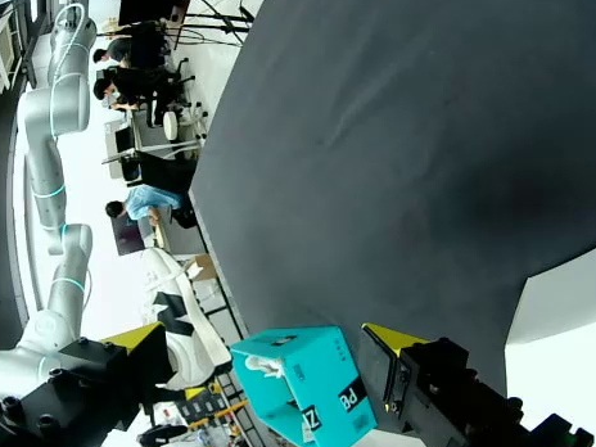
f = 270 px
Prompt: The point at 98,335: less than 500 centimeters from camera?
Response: Yes.

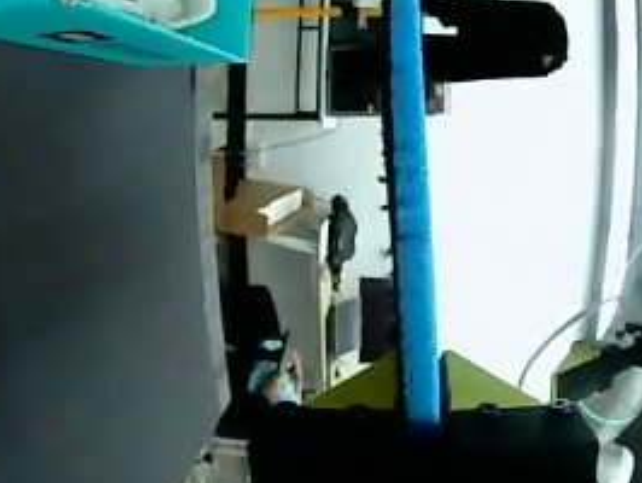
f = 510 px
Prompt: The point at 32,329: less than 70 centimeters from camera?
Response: Yes.

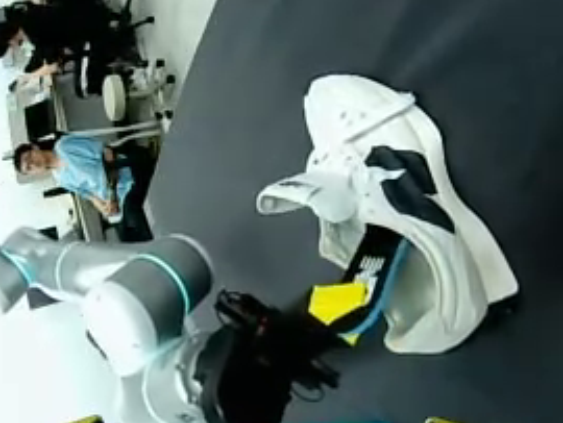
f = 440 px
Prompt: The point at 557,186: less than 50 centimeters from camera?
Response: Yes.

